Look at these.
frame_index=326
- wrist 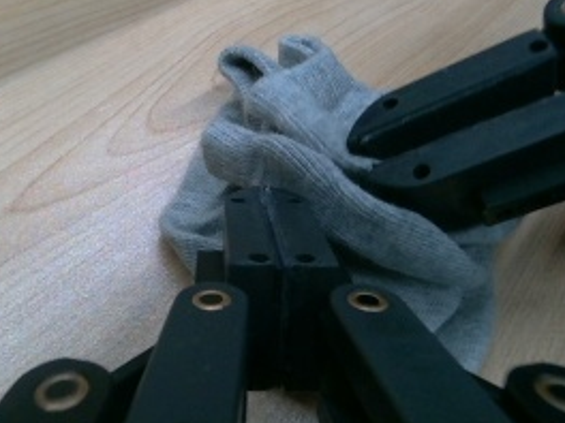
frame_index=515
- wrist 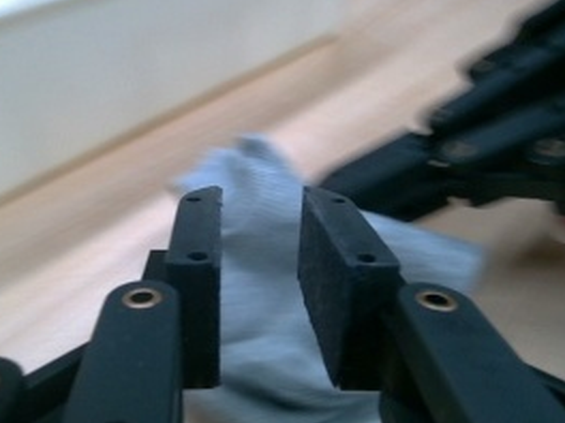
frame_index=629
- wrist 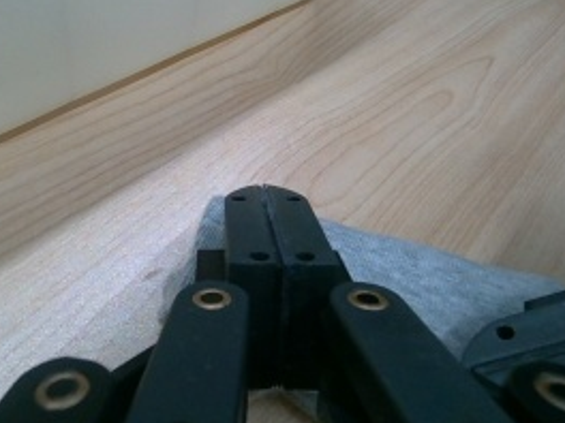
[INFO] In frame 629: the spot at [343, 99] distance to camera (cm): 19.8
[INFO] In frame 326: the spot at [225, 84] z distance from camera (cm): 15.5
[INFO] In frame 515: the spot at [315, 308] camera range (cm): 8.9
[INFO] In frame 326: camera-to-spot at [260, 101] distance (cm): 9.9
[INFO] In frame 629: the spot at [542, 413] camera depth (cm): 5.4
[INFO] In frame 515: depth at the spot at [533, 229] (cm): 20.6
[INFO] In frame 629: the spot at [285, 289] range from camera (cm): 7.7
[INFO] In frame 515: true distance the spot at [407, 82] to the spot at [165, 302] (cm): 25.0
